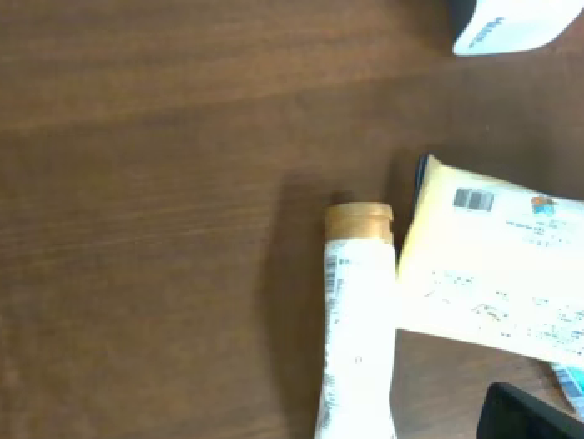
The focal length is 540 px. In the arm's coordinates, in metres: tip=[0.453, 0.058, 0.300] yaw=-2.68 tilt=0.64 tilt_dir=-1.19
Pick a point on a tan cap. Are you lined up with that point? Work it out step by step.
Tan cap: at (357, 221)
Where the gripper would land if lowered vertically: (189, 345)
Gap right in the picture ≈ 0.113 m
Gap up in the picture ≈ 0.087 m
Picture right, in the arm's axes = (cos(yaw), sin(yaw)) = (cos(-2.68), sin(-2.68)) = (-0.895, -0.445)
Picture up, in the arm's axes = (-sin(yaw), cos(yaw)) = (0.445, -0.895)
Move = gap right × picture right + gap up × picture up = 0.113 × (-0.895, -0.445) + 0.087 × (0.445, -0.895) = (-0.062, -0.128) m
Goal = tip + move = (0.453, 0.058) + (-0.062, -0.128) = (0.391, -0.070) m
Length of the move = √((-0.062)² + (-0.128)²) = 0.142 m
Lined up (within 0.02 m)? 0.142 ≥ 0.02, so no
